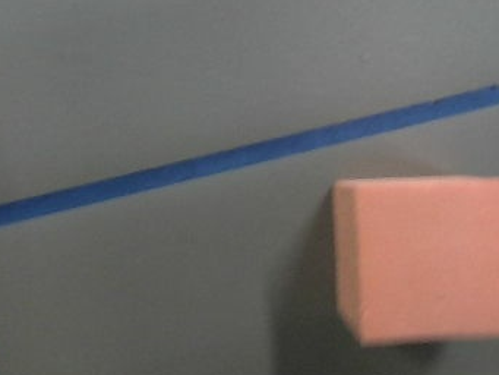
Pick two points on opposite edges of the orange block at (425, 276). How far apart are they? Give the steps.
Physical size ≈ 6.3 cm
Edges: (421, 177), (428, 341)
Size in the image = sqrt((428 - 421)^2 + (341 - 177)^2) = 164 px
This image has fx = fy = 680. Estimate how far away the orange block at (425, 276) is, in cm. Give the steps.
Depth = focal length * physical size / size in the image = 680 * 6.3 / 164 = 26.1 cm
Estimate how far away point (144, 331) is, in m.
0.316
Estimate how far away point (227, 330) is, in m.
0.319
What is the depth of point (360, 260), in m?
0.266
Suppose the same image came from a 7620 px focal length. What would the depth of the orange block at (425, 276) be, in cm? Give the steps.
Depth = focal length * physical size / size in the image = 7620 * 6.3 / 164 = 292.7 cm
